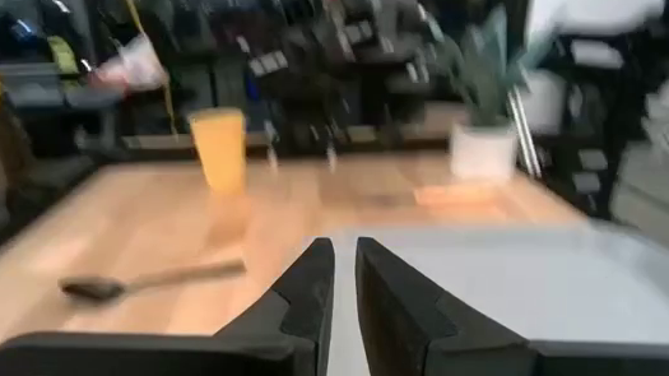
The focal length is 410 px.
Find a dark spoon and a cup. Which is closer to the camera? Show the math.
Dark spoon: pixel (91, 288), depth ≈ 39.5 cm
Cup: pixel (215, 122), depth ≈ 61.4 cm
Comparison: 39.5 < 61.4
Closer to the camera: dark spoon
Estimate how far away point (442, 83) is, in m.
0.759
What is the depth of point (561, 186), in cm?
64.4
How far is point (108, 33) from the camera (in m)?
2.832
